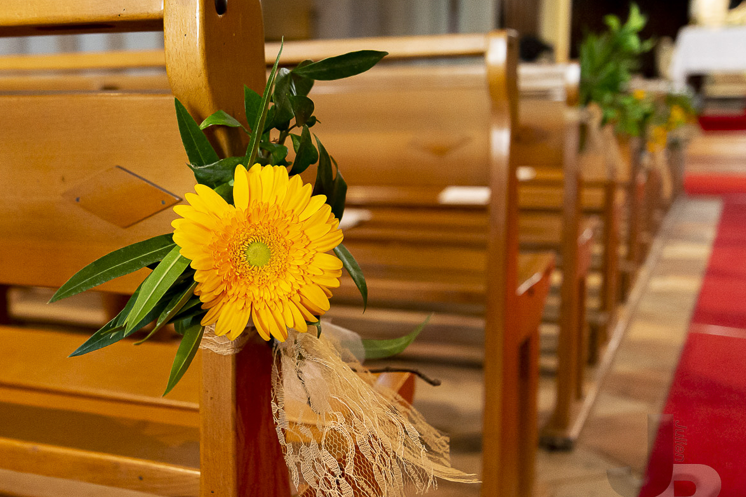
| the floral pew decoration @ (279, 298) camera range | 737 mm |
| the green foliage decoration @ (216, 173) camera distance | 755 mm |
| lens-to-yellow gerbera flower @ (260, 252) distance | 734 mm |
| the lace fabric ribbon @ (344, 430) depth estimate | 792 mm |
| sensor-to-pixel (306, 292) distance | 735 mm |
| nearer item, pixel (174, 51) vs pixel (35, 179) | Pixel (174, 51) |
